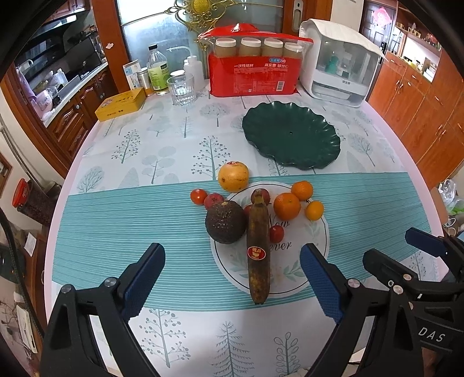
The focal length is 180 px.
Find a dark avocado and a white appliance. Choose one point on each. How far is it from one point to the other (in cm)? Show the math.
Dark avocado: pixel (226, 219), depth ≈ 23.1 cm
White appliance: pixel (339, 65), depth ≈ 39.0 cm
Offset in the image plane ≈ 59.1 cm
Depth offset = 39.0 - 23.1 = 15.9 cm
Straight-line distance = √(offset in the image plane² + depth offset²) = √(59.1² + 15.9²) = 61.2 cm
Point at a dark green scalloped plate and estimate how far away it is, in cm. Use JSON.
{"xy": [295, 136], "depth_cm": 39.3}
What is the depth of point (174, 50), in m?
0.423
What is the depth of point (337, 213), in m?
0.300
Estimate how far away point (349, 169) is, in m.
0.353
